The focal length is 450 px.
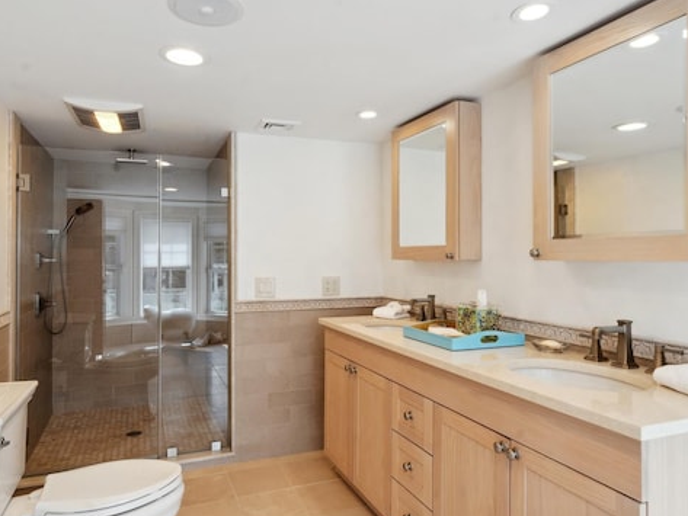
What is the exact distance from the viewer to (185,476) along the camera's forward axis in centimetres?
269

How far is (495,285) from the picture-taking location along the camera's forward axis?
225 centimetres

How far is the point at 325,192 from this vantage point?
3096mm

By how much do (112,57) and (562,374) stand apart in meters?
2.10

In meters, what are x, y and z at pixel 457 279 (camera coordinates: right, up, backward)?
(0.62, -0.12, -2.52)

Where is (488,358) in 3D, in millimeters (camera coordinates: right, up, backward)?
(528, -371, -1704)

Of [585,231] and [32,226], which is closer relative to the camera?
[585,231]

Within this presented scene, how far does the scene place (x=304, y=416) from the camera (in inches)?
119

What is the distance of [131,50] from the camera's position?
67.3 inches

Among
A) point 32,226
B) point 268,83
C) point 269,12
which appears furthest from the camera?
point 32,226

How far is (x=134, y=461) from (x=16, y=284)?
1378 millimetres

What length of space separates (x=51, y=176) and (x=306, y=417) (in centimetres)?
239

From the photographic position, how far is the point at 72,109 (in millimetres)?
2315

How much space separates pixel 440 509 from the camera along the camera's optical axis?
1.70 meters

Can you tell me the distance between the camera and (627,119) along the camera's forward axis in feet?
5.04

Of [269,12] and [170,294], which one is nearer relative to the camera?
[269,12]

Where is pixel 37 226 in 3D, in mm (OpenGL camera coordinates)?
(-1956, 203, -2778)

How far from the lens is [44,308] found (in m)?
2.92

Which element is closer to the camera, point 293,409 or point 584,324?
point 584,324

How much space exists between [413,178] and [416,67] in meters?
0.79

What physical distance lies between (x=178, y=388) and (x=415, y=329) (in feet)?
6.14

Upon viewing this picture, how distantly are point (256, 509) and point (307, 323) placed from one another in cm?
114

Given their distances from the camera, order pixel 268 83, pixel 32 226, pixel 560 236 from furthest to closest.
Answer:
pixel 32 226 > pixel 268 83 > pixel 560 236
